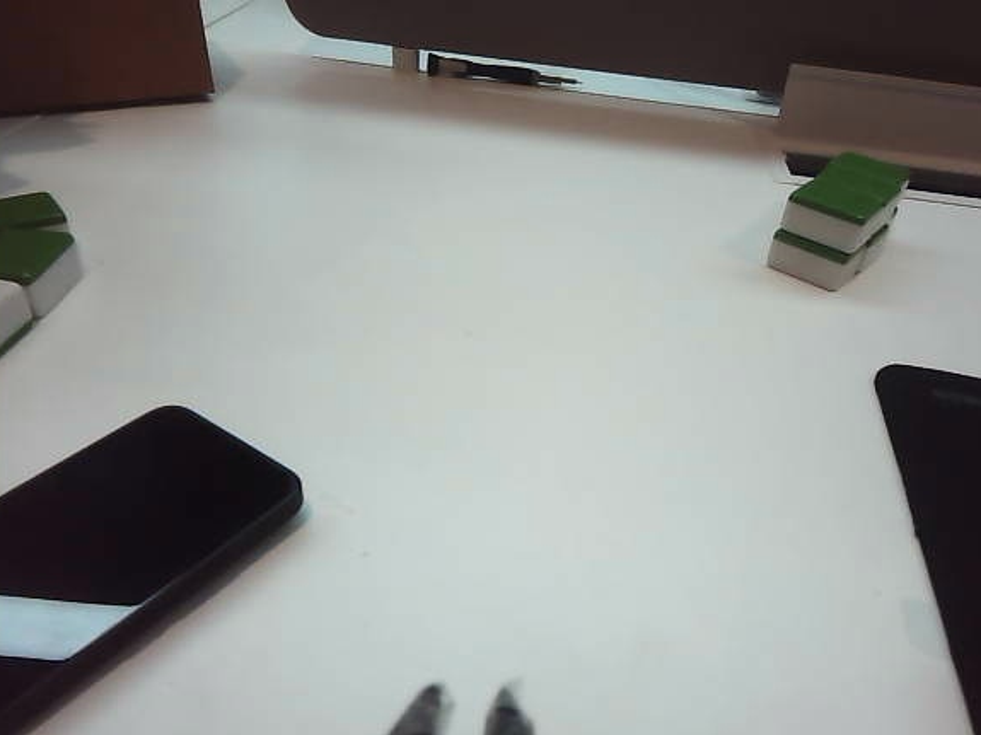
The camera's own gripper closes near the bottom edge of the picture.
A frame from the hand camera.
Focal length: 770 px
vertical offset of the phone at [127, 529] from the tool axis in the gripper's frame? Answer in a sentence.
The TCP, moving up or down in the tool frame to center on the phone at [127, 529], needs to go 2.8 inches down.
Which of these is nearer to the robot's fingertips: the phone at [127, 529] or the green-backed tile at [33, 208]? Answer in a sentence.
Of the phone at [127, 529] and the green-backed tile at [33, 208], the one closer to the gripper's fingertips is the phone.
